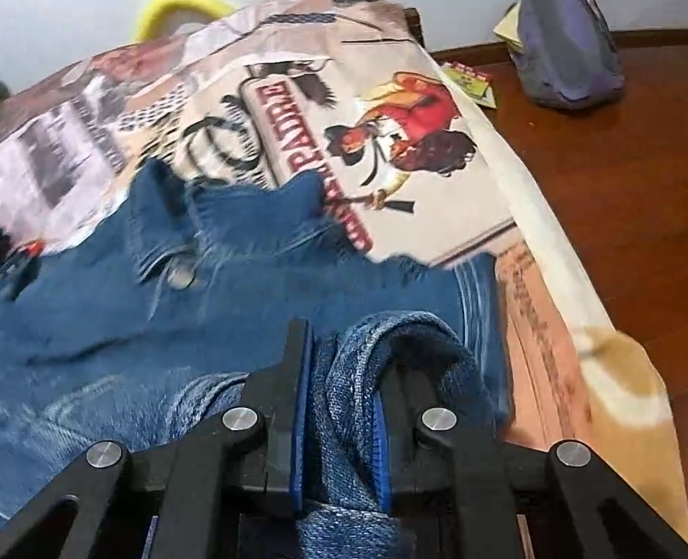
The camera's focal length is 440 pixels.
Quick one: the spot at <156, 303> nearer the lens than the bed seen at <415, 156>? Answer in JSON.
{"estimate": true}
